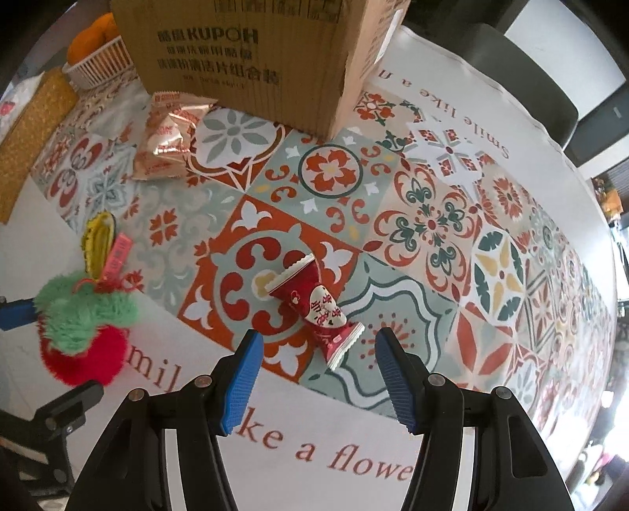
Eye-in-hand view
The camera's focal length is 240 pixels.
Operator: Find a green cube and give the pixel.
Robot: I can't tell, because I don't see any green cube.
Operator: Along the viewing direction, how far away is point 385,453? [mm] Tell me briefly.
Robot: 140 millimeters, roughly.
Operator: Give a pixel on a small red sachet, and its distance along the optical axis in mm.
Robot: 314,304, 136 millimeters
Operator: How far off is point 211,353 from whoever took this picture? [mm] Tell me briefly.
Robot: 141 millimeters from the camera.
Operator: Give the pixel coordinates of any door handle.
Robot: I don't see any door handle in this image.
